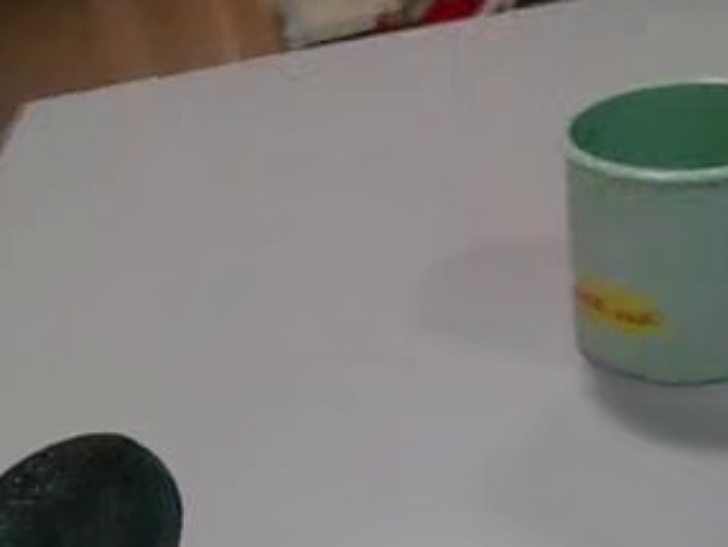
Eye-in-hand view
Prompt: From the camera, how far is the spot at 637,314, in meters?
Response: 0.329

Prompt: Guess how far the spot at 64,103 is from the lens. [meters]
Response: 0.652

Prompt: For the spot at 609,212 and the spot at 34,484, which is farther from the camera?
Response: spot at 609,212

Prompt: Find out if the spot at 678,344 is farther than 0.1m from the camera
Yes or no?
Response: yes

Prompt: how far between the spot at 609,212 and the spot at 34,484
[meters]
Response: 0.255

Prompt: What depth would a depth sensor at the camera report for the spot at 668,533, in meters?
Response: 0.281

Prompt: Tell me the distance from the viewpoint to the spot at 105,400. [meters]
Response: 0.378

